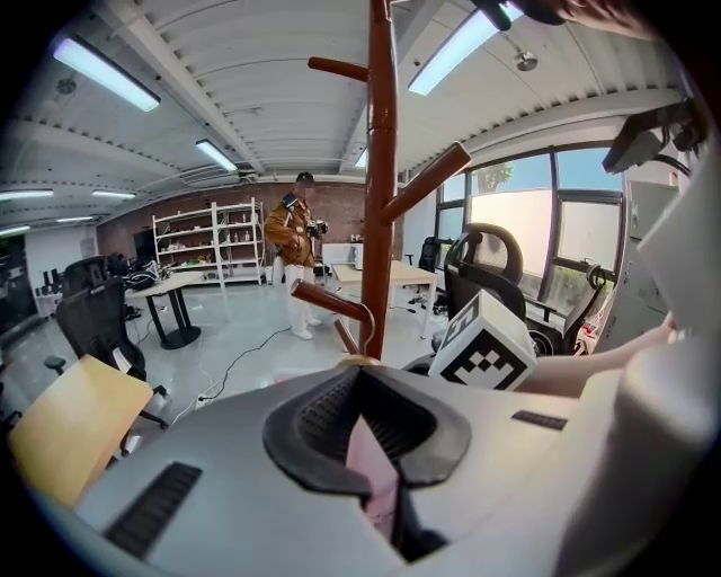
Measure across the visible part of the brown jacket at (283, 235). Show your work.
Actual size ≈ 36.7 cm
Edges: (265, 237), (306, 233)
Size in pixels = √((306 − 265)² + (237 − 233)²) = 41 px
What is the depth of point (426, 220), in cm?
406.5
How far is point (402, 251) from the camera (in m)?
5.221
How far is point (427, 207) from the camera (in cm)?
394.9
